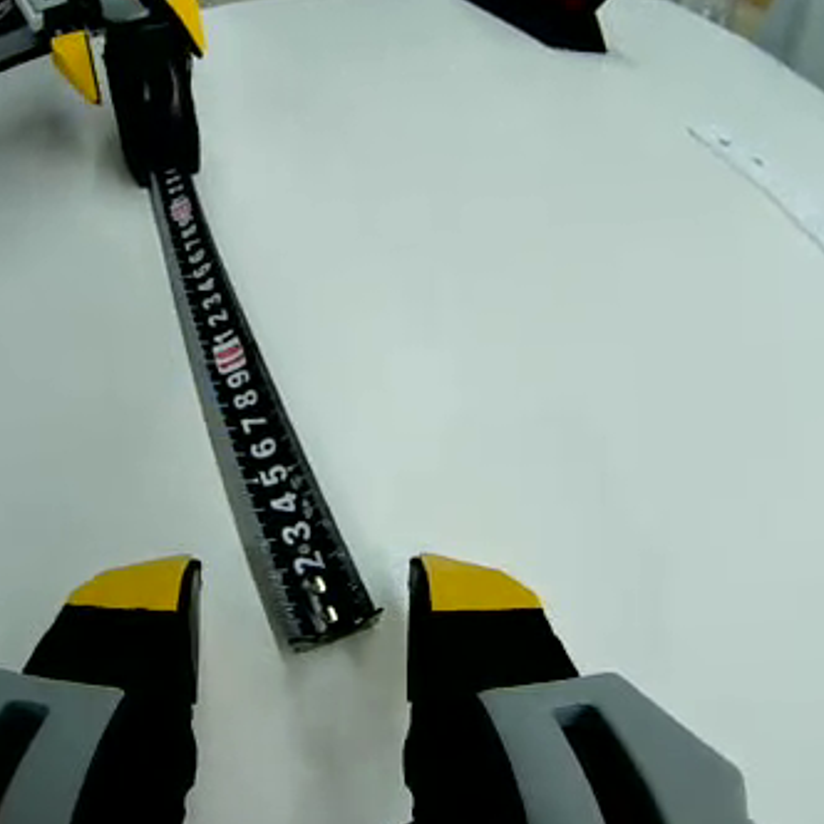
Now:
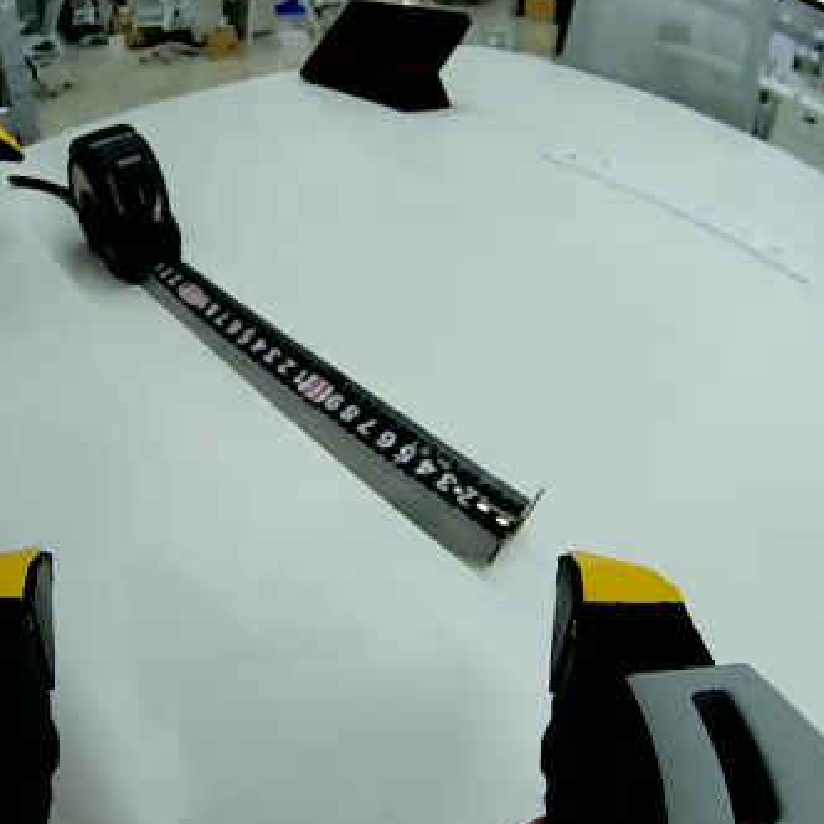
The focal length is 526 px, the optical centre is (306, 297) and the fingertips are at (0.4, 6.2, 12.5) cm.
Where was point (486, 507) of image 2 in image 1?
[323, 589]
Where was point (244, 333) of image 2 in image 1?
[201, 267]
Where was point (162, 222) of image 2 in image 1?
[181, 119]
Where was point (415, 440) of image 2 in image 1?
[292, 463]
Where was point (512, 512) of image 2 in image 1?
[345, 614]
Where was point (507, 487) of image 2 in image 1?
[356, 575]
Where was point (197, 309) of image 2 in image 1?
[177, 226]
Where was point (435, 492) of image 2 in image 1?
[272, 544]
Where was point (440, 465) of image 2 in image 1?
[302, 507]
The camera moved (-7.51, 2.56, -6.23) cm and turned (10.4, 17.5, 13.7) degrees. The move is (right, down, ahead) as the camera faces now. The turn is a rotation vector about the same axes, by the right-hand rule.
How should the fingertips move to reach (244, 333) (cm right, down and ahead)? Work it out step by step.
Match in image 1: (201, 267)
Lens distortion: small
Corrected for the turn = (201, 267) rotated by (-10.4, -17.5, -13.7) degrees = (23, 415)
Disparity in x = 23 - 244 = -221 px
Pixels from centre = 23 - 306 = -283 px
Depth = (focal length * move right - pixels from centre * move ahead) / disparity = (526 * (-7.51) - (-283) * (-6.23)) / (-221) = (-3950.26 - 1763.09) / (-221) = -5713.35 / (-221) = 25.9 cm
Right of the camera = (x - centre x) * depth / focal length = (244 - 306) * 25.9 / 526 = -3.1 cm
Down from the camera = (y - centre y) * depth / focal length = (333 - 297) * 25.9 / 526 = 1.8 cm
Offset = (right, down, depth) - fingertips = (-3.1, 1.8, 25.9) - (0.4, 6.2, 12.5) = (-3.5, -4.4, 13.4) cm
Would closing now pinch that exact spot? no
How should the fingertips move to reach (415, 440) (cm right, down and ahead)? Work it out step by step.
Match in image 1: (292, 463)
Lens distortion: small
Corrected for the turn = (292, 463) rotated by (-10.4, -17.5, -13.7) degrees = (177, 605)
Disparity in x = 177 - 415 = -238 px
Pixels from centre = 177 - 306 = -129 px
Depth = (focal length * move right - pixels from centre * move ahead) / disparity = (526 * (-7.51) - (-129) * (-6.23)) / (-238) = (-3950.26 - 803.67) / (-238) = -4753.93 / (-238) = 20.0 cm
Right of the camera ≈ 4.3 cm
Down from the camera ≈ 5.7 cm
Offset = (right, down, depth) - fingertips = (4.3, 5.7, 20.0) - (0.4, 6.2, 12.5) = (3.9, -0.5, 7.5) cm
Would closing now pinch that exact spot? no
